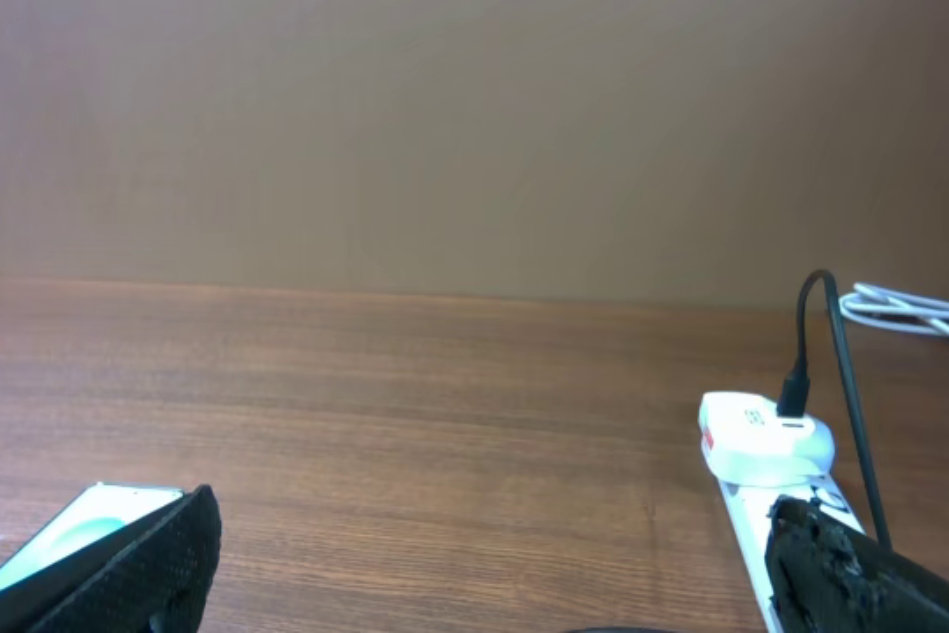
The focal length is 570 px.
How far in front of the end effector tip, along its axis, is the phone, in inches? Leave out the unit.
Answer:
7.3
Relative to the gripper, is the phone on the left?
Answer:
Yes.
